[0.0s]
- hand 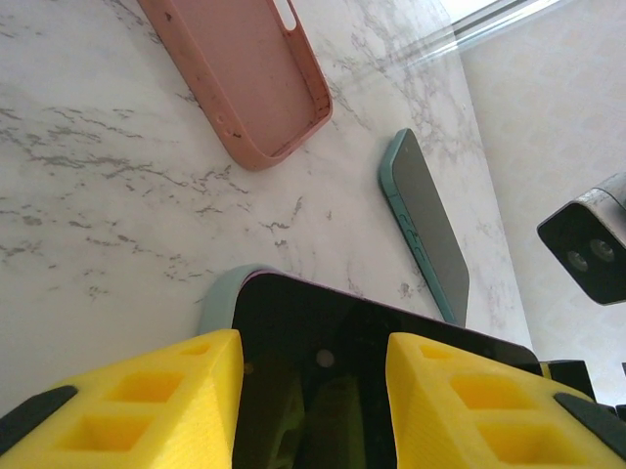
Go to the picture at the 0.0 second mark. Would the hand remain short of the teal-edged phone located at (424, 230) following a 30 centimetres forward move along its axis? no
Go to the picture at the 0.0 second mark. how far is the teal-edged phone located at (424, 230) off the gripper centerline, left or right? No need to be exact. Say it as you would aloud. seven centimetres right
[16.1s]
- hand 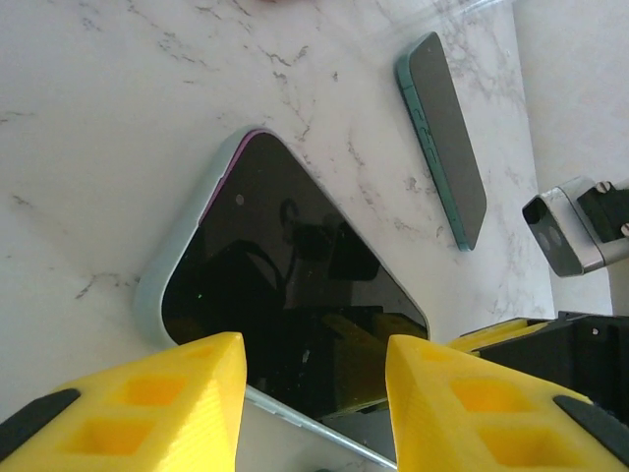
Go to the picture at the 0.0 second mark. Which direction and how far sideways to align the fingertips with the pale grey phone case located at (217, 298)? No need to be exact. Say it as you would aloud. three centimetres left
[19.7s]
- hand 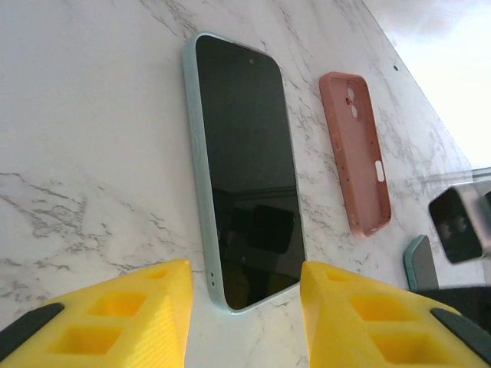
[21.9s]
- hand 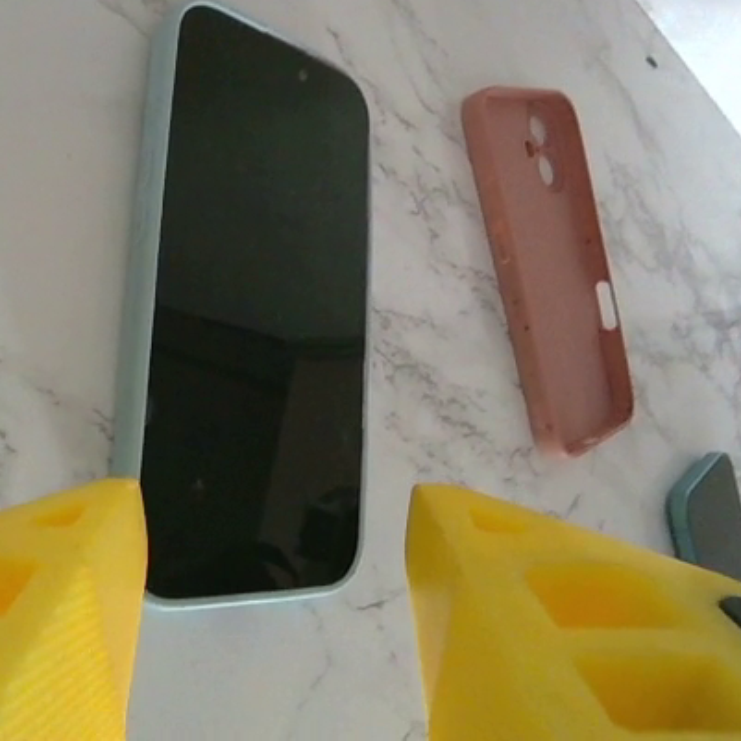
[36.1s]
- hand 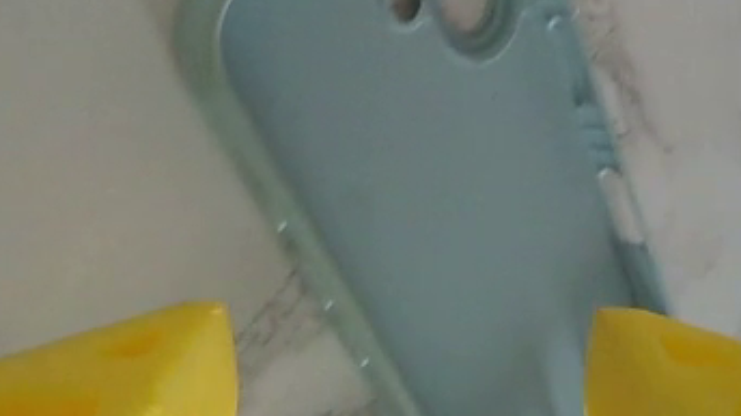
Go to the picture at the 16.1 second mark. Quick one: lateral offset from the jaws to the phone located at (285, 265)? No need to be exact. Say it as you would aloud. one centimetre left
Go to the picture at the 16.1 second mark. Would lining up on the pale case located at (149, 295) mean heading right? no
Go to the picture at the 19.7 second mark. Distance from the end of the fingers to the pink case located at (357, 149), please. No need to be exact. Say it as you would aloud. twenty-three centimetres
